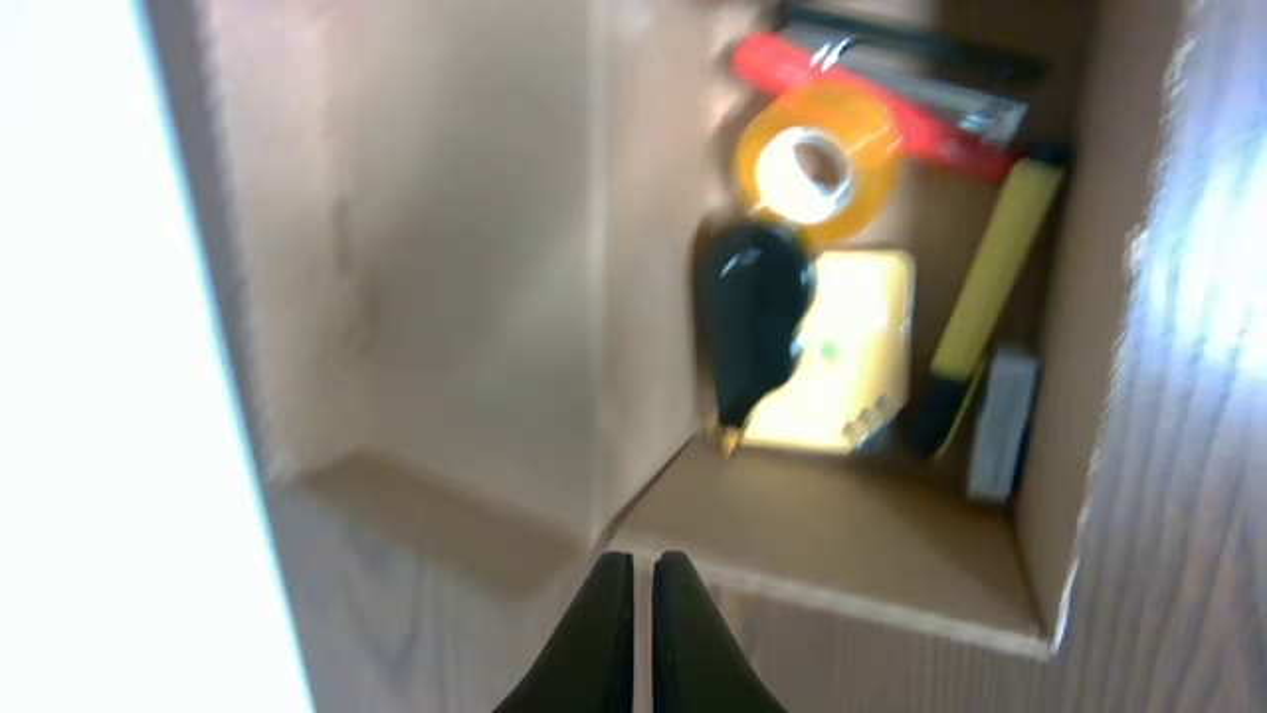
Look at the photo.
The yellow tape roll width?
Options: 0.052 metres | 0.097 metres

0.052 metres

Depth estimate for the yellow tape roll, please.
Options: 0.931 metres | 1.848 metres | 0.468 metres | 0.236 metres

0.236 metres

Compute the depth of the yellow highlighter in camera coordinates.
Options: 0.948 metres | 0.446 metres | 0.099 metres | 0.210 metres

0.210 metres

